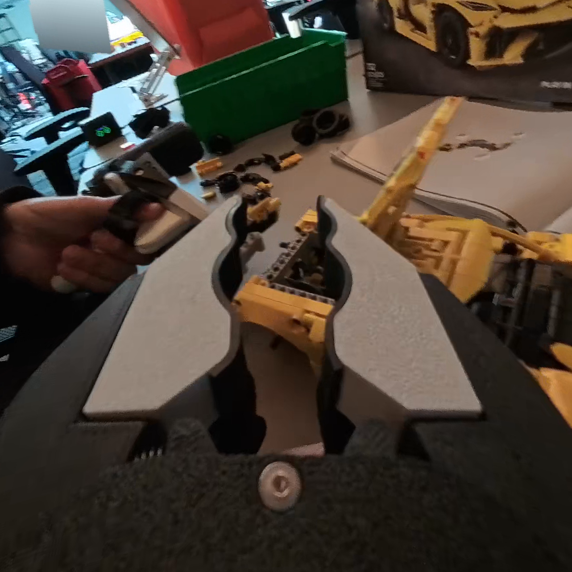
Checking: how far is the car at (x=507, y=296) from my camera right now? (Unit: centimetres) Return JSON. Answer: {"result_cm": 18.9}
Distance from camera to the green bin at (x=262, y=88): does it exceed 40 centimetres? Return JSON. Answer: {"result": true}
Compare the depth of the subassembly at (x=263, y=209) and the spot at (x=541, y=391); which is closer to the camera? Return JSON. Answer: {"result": "spot at (x=541, y=391)"}
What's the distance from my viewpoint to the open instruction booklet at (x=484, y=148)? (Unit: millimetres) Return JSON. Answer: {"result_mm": 354}
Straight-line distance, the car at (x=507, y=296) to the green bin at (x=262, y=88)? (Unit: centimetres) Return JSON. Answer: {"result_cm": 49.3}
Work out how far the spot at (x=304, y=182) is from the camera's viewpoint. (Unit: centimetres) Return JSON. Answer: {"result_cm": 42.6}
